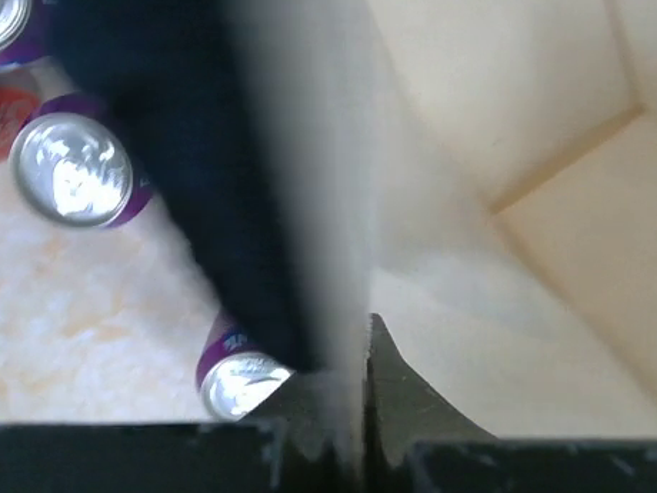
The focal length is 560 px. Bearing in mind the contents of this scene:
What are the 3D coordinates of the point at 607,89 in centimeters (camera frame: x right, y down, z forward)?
(16.7, -9.4, 32.5)

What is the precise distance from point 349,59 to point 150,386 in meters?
0.282

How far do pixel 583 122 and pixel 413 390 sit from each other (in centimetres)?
29.8

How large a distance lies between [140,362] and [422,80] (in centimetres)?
28.5

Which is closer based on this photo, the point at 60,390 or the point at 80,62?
the point at 80,62

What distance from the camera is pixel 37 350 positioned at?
418 mm

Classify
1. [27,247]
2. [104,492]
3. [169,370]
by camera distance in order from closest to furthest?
1. [104,492]
2. [27,247]
3. [169,370]

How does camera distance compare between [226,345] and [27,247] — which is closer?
[226,345]

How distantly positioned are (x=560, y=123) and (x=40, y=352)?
39.5cm

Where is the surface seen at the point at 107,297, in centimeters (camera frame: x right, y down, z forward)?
(-15.7, 3.7, 40.5)

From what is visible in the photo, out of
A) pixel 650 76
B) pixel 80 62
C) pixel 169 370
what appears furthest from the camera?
pixel 169 370

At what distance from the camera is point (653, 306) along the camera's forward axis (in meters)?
0.269

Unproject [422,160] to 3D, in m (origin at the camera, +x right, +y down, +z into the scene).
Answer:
(0.058, -0.053, 0.345)

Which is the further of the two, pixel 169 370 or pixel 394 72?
pixel 169 370

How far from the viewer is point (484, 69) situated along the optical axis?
1.043 ft

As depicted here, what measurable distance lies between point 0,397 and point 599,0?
488mm

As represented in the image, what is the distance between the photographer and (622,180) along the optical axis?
0.316m

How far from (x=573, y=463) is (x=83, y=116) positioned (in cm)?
26.1

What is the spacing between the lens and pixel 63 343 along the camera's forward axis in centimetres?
41.7

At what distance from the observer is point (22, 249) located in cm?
39.2

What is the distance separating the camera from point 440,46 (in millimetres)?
312

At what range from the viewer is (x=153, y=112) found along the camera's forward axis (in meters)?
0.300

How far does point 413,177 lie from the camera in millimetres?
349
